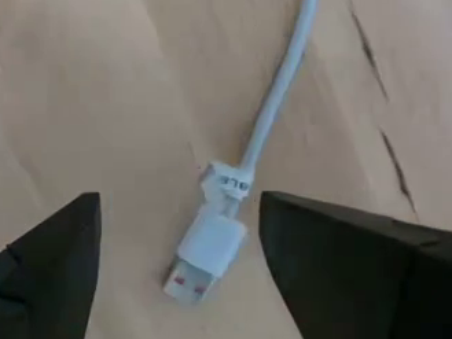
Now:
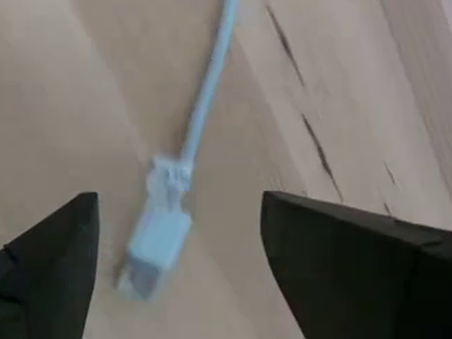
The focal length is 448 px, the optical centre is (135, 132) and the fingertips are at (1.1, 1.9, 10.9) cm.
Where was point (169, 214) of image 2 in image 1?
[223, 221]
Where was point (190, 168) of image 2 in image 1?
[250, 175]
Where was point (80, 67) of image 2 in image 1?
[145, 68]
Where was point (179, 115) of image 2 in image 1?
[246, 123]
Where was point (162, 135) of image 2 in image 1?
[227, 142]
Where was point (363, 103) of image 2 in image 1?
out of view
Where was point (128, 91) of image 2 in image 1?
[192, 94]
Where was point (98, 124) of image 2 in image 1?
[158, 125]
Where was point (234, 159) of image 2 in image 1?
[299, 172]
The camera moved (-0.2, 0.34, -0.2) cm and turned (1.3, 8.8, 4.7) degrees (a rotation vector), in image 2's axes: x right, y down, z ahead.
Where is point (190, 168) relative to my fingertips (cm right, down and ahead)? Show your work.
Match in image 1: (250, 175)
Lens distortion: small
With the camera's turn undone = (250, 175) rotated by (-1.3, -8.8, -4.7) degrees = (183, 177)
Disparity in y = 177 − 168 = 9 px, too small to triangulate
Depth by eye ≈ 13.6 cm
Right of the camera = (x − centre x) × depth / focal length = (190 − 135) × 13.6 / 448 = 1.7 cm
Down from the camera = (y − centre y) × depth / focal length = (168 − 132) × 13.6 / 448 = 1.1 cm
Offset = (right, down, depth) − fingertips = (1.7, 1.1, 13.6) − (1.1, 1.9, 10.9) = (0.6, -0.8, 2.7) cm
If I closed now, would that point be between the fingertips? no
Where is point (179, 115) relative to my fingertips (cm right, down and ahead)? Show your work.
Match in image 1: (246, 123)
Lens distortion: small
With the camera's turn undone = (246, 123) rotated by (-1.3, -8.8, -4.7) degrees = (174, 127)
Disparity in y = 127 − 115 = 12 px
Pixels from centre = 127 − 132 = -5 px
Depth = (focal length × move down − pixels from centre × move ahead) / disparity = (448 × 0.34 − (-5) × (-0.2)) / 12 = (152.32 − 1) / 12 = 151.32 / 12 = 12.6 cm
Right of the camera = (x − centre x) × depth / focal length = (179 − 135) × 12.6 / 448 = 1.2 cm
Down from the camera = (y − centre y) × depth / focal length = (115 − 132) × 12.6 / 448 = -0.5 cm
Offset = (right, down, depth) − fingertips = (1.2, -0.5, 12.6) − (1.1, 1.9, 10.9) = (0.1, -2.4, 1.7) cm
If I closed now, would that point be between the fingertips? no
